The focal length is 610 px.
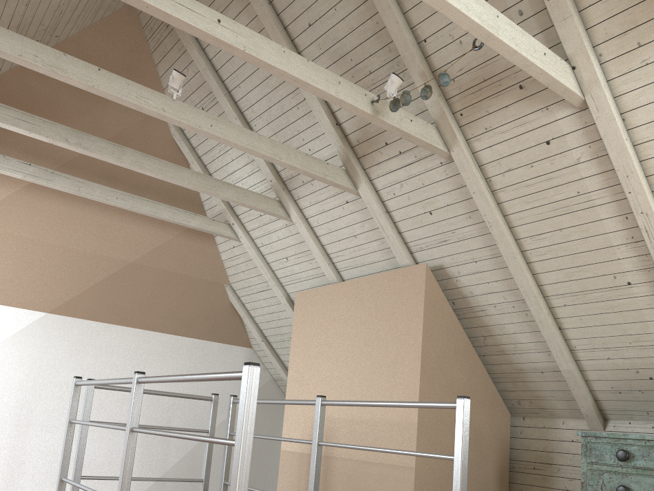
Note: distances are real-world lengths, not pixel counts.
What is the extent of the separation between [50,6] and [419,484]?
2.79m

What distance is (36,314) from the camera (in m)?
3.93

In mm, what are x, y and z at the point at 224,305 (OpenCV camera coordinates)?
(-777, 454, 4572)

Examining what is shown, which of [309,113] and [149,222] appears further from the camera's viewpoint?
[149,222]

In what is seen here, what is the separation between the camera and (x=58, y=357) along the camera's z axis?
3947 mm

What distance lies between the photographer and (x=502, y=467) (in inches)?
122

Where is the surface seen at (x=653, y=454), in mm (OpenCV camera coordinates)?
(1201, 763, 2164)

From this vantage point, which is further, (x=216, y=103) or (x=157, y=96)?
(x=216, y=103)

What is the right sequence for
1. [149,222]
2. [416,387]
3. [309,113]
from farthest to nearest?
1. [149,222]
2. [309,113]
3. [416,387]

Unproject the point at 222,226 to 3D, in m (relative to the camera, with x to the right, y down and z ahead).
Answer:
(-0.68, -0.12, 3.97)

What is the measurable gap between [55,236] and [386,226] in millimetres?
2117

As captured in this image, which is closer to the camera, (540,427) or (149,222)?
(540,427)

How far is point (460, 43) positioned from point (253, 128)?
1360mm

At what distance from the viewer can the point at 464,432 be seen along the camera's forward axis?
1885mm

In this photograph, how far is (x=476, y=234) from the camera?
9.28 feet

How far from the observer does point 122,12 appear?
3.49 meters

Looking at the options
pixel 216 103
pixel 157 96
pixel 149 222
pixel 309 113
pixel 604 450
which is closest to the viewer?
pixel 604 450

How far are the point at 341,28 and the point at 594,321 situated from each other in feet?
5.50

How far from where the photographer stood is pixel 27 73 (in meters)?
3.40

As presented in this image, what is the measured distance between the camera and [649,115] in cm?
212

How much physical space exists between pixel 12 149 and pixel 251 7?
162 cm

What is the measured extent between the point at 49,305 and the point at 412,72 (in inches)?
110

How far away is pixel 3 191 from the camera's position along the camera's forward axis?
3.56 metres
